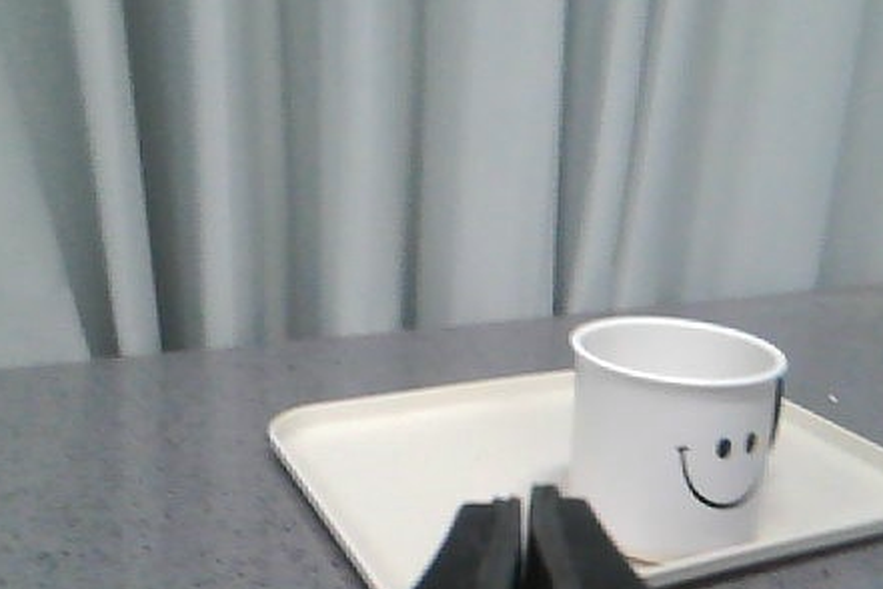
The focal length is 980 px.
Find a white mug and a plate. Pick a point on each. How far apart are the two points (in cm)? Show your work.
White mug: pixel (677, 399), depth ≈ 39.6 cm
Plate: pixel (385, 465), depth ≈ 50.7 cm
Offset across the image ≈ 14.0 cm
Depth offset = 50.7 - 39.6 = 11.1 cm
Straight-line distance = √(offset across the image² + depth offset²) = √(14.0² + 11.1²) = 17.9 cm
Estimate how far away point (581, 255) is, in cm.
81.1
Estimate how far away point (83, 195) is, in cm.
62.2
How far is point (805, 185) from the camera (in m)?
0.908
